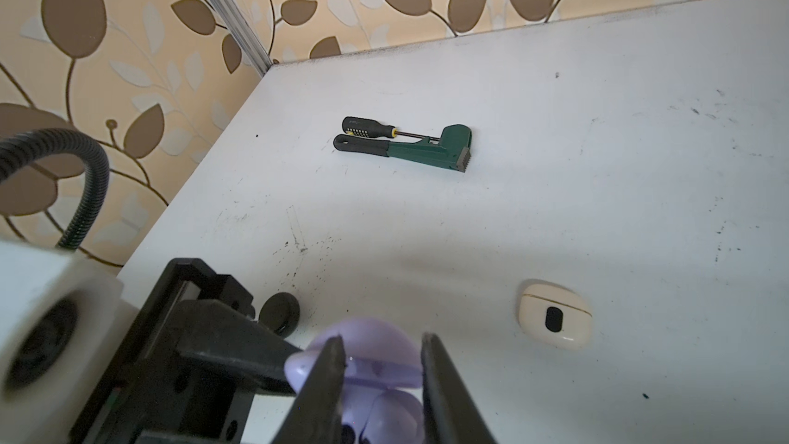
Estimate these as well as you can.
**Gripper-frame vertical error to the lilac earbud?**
down 1.7 centimeters

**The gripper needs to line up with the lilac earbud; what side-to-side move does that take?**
right 0.2 centimeters

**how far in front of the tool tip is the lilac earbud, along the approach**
0.8 centimeters

